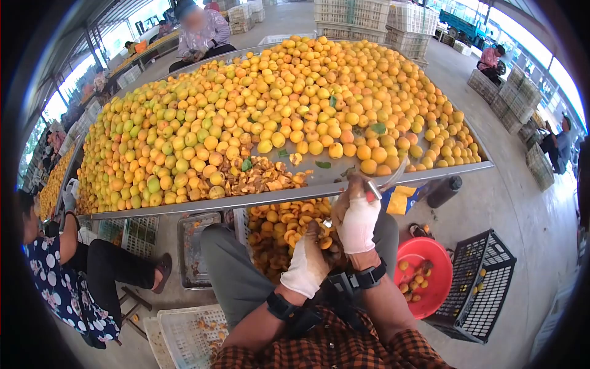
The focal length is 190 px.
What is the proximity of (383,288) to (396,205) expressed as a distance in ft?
2.185

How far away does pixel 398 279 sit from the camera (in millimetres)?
755

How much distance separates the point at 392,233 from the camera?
0.437 metres

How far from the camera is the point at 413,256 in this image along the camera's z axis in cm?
75.6

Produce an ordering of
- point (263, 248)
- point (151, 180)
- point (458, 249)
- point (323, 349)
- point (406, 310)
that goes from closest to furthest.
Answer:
1. point (323, 349)
2. point (406, 310)
3. point (151, 180)
4. point (263, 248)
5. point (458, 249)

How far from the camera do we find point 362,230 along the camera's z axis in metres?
0.281

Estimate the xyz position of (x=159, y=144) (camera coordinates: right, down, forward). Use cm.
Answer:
(-48.2, -13.1, 47.2)

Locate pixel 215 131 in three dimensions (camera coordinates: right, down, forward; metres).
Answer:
(-0.293, -0.172, 0.543)

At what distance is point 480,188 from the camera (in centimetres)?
95.8

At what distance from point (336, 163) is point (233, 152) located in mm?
313

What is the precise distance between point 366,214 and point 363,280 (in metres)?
0.114

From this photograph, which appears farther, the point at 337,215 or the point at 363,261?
the point at 337,215

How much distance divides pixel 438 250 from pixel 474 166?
0.457 meters

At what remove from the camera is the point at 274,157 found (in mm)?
602

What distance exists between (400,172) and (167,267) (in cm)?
107.8

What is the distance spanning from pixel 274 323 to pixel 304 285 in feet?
0.290

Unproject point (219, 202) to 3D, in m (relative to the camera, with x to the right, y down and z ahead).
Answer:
(-0.211, 0.043, 0.426)

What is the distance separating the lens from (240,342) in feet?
0.717

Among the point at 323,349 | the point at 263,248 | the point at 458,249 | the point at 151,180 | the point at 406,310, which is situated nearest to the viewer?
the point at 323,349

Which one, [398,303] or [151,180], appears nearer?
[398,303]

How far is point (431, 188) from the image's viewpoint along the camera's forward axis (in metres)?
0.841

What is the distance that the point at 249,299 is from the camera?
373 millimetres
